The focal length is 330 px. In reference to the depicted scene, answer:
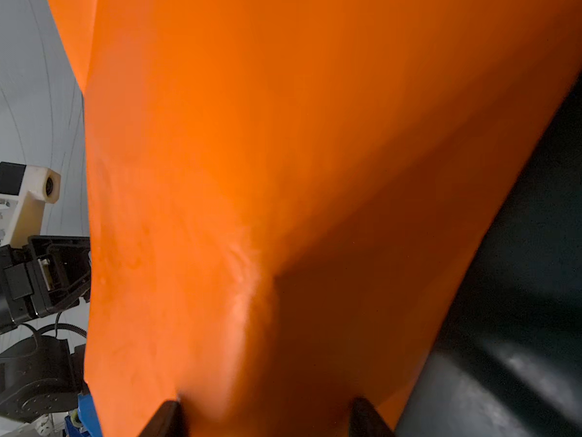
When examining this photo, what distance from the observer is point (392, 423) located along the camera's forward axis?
11.2cm

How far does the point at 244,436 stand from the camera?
0.245 feet

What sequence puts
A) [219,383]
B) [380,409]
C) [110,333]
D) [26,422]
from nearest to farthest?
1. [219,383]
2. [380,409]
3. [110,333]
4. [26,422]

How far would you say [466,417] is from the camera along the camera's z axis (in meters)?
0.107

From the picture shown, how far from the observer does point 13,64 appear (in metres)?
0.523

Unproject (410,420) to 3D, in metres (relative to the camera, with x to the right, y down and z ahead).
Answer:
(0.043, 0.070, 0.121)

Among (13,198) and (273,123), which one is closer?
(273,123)

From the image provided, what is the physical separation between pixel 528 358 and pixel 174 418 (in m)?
0.097

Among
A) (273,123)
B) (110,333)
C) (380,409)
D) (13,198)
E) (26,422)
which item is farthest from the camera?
(26,422)

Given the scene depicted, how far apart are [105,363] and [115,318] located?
2.7 centimetres

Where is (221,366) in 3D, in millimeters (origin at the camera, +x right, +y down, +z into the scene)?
(-16, 33, 74)

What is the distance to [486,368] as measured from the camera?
0.102 meters

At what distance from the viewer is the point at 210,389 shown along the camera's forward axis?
0.077 metres

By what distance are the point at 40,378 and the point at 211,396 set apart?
39.3 centimetres

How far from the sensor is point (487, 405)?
103 mm

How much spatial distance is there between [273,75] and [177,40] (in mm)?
25

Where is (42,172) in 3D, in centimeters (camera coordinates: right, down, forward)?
(-22.6, -3.9, 27.4)

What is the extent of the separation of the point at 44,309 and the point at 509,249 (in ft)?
1.062

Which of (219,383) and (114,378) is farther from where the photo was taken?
(114,378)

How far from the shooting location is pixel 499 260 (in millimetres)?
98

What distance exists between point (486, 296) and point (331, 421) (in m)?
0.057

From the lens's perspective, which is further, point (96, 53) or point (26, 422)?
point (26, 422)

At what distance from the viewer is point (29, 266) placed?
25.5 cm
